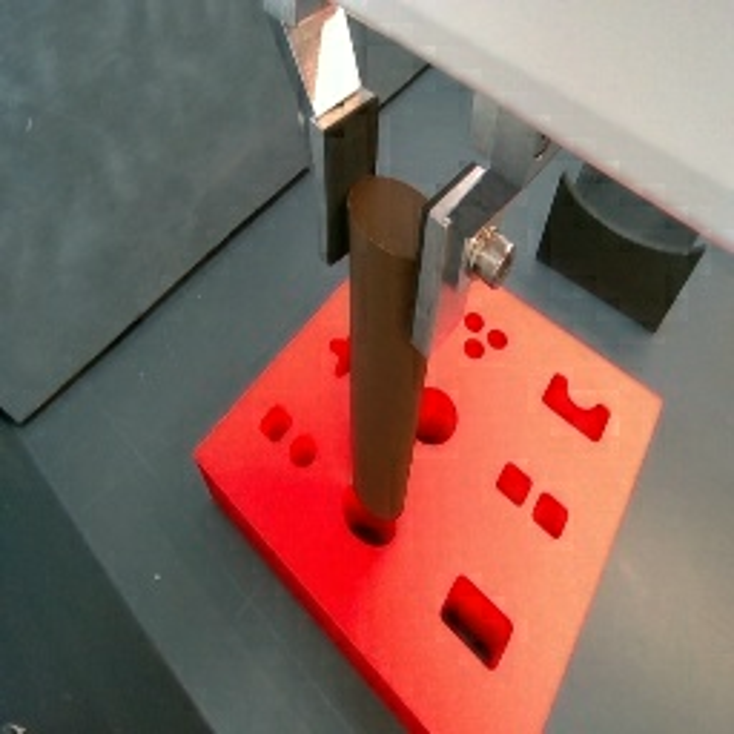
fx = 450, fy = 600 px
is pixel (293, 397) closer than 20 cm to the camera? nope
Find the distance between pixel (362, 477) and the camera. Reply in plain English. It's roughly 22.9 cm from the lens.
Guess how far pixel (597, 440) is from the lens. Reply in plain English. Maybe 31.0 cm.
